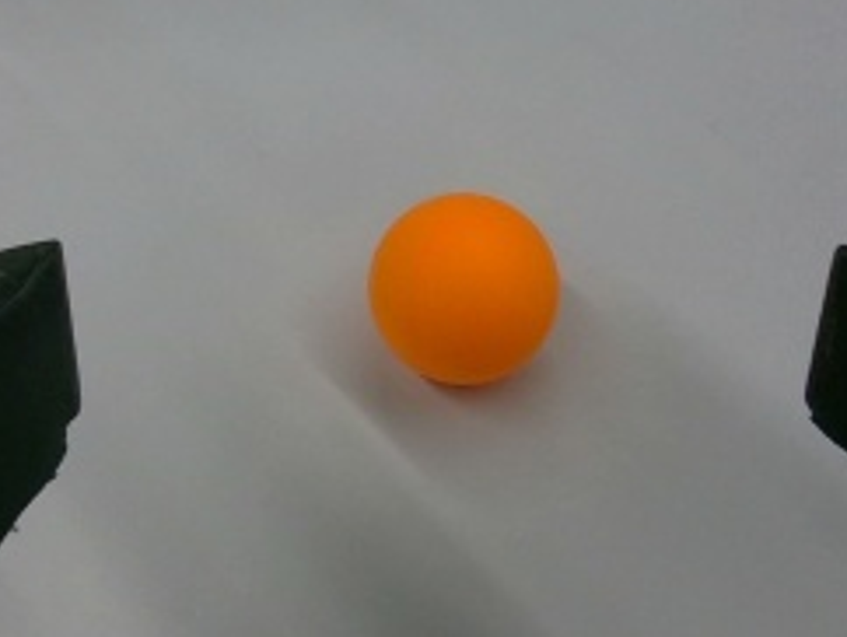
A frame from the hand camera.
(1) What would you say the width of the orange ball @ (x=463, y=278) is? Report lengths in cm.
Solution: About 3.8 centimetres across.
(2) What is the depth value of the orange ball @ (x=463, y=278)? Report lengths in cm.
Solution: Around 14.3 centimetres.
